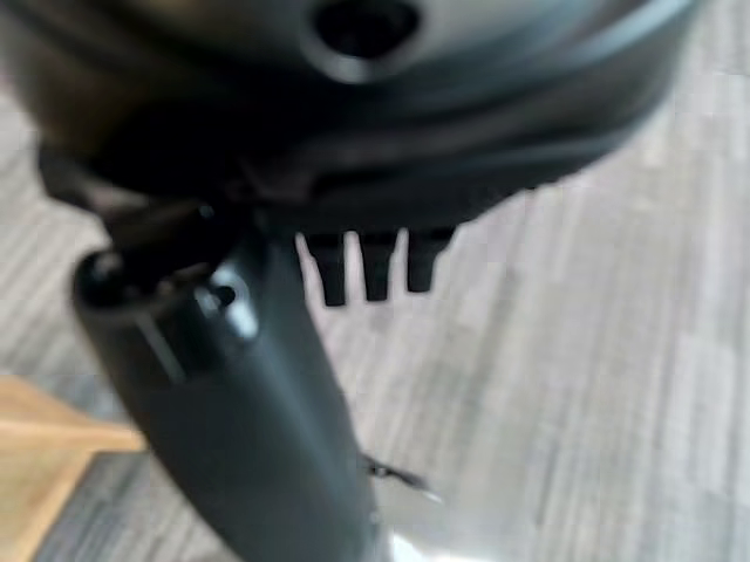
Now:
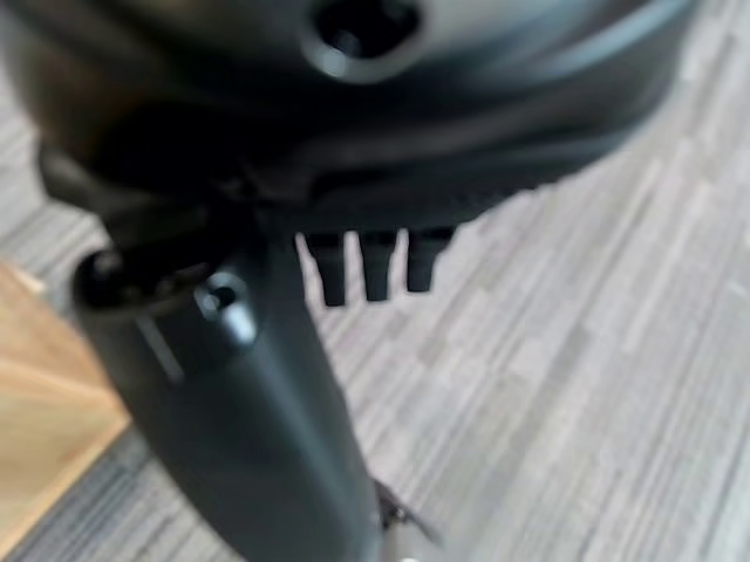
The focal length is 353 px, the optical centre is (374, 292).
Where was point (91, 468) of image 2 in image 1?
[75, 514]
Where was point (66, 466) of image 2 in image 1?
[43, 513]
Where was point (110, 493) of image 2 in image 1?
[99, 532]
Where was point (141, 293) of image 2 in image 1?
on the gripper
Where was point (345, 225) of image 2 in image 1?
on the gripper
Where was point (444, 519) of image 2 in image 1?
[422, 471]
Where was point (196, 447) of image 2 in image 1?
on the gripper
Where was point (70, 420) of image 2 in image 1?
[34, 466]
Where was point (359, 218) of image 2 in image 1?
on the gripper
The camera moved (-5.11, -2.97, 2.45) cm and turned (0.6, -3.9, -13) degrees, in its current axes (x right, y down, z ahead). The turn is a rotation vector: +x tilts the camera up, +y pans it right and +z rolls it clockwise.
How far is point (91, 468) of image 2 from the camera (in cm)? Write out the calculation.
Match in image 1: (75, 514)
Lens distortion: small
Without the rotation = (75, 514) rotated by (-0.6, 3.9, 13) degrees = (73, 440)
Shift in y = 440 − 468 = -28 px
Pixels from centre = 440 − 292 = 148 px
Depth = (focal length × move down − pixels from centre × move ahead) ÷ shift = (353 × (-2.97) − 148 × 2.45) ÷ (-28) = (-1048.41 − 362.6) ÷ (-28) = -1411.01 ÷ (-28) = 50.4 cm
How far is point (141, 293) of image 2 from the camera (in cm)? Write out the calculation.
Match in image 1: it moves with the camera, so can't triangulate
Depth ≈ 5.3 cm
